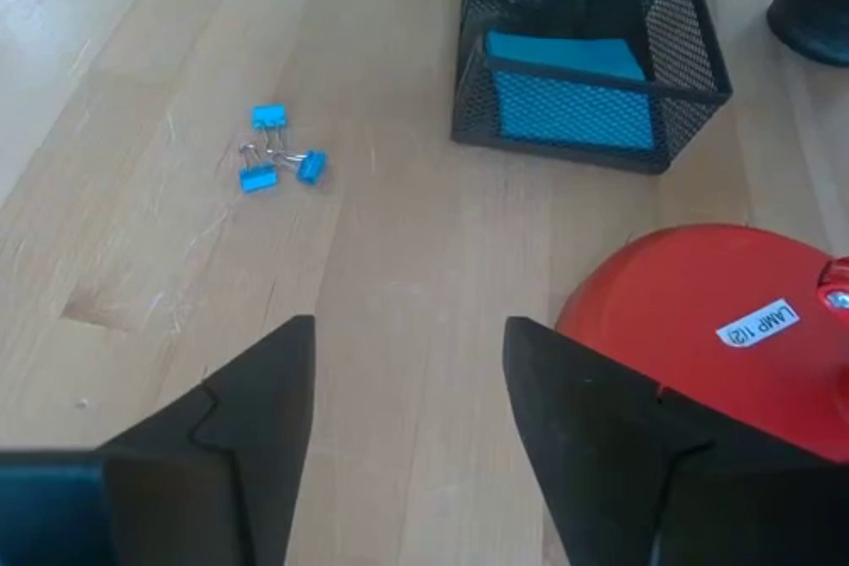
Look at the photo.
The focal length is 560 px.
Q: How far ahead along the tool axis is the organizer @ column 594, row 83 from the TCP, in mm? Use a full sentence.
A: Along the tool axis, the organizer @ column 594, row 83 sits beyond the tool tip by 144 mm.
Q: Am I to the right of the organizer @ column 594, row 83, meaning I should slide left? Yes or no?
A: no
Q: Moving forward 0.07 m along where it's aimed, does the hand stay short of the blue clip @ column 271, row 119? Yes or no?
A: yes
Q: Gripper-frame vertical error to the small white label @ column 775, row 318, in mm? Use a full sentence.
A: The TCP, moving up or down in gripper coordinates to center on the small white label @ column 775, row 318, needs to go 34 mm down.
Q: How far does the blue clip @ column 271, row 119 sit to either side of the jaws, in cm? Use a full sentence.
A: Laterally, the blue clip @ column 271, row 119 lies away from the gripper tips by 4.7 cm left.
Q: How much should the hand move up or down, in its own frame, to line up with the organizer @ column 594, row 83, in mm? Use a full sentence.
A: The up/down offset of the organizer @ column 594, row 83 from the tool axis, in gripper coordinates, is 44 mm up.
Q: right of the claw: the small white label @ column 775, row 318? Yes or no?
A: yes
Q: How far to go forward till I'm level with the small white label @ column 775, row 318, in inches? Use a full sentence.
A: Along where the gripper points, the separation between its tips and the small white label @ column 775, row 318 is 3.4 in.
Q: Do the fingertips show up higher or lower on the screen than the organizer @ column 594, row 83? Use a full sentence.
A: The fingertips are lower in the photo.
